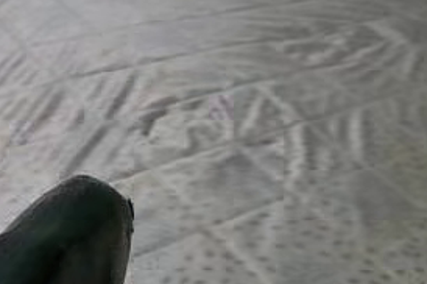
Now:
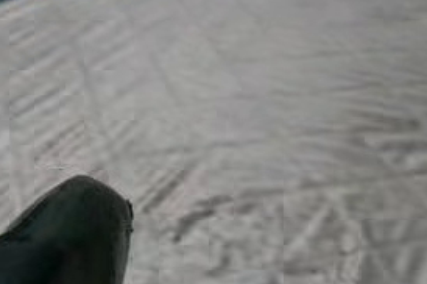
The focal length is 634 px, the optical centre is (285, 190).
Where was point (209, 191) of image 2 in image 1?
[157, 95]
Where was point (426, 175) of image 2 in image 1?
[329, 67]
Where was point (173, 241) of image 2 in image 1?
[143, 135]
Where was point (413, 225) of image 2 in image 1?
[332, 102]
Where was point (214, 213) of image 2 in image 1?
[168, 111]
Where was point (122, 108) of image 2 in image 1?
[47, 40]
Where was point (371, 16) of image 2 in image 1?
out of view
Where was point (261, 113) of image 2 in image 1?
[175, 33]
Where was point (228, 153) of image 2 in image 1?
[160, 66]
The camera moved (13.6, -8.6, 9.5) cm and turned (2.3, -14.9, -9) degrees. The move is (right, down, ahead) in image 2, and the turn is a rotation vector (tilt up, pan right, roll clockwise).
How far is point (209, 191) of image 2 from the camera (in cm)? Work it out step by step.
Same point in image 1: (157, 95)
Lens distortion: small
With the camera's turn undone = (157, 95) rotated by (-2.3, 14.9, 9) degrees = (337, 117)
Disparity in x = 337 − 209 = 128 px
Pixels from centre = 337 − 285 = 52 px
Depth = (focal length × move right − pixels from centre × move ahead) ÷ disparity = (634 × 13.6 − 52 × 9.5) ÷ 128 = (8622.4 − 494) ÷ 128 = 8128.4 ÷ 128 = 63.5 cm
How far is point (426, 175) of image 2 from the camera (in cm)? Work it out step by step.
Same point in image 1: (329, 67)
Lens distortion: small
With the camera's turn undone = (329, 67) rotated by (-2.3, 14.9, 9) degrees = (518, 109)
Disparity in x = 518 − 426 = 92 px
Pixels from centre = 518 − 285 = 233 px
Depth = (focal length × move right − pixels from centre × move ahead) ÷ disparity = (634 × 13.6 − 233 × 9.5) ÷ 92 = (8622.4 − 2213.5) ÷ 92 = 6408.9 ÷ 92 = 69.7 cm
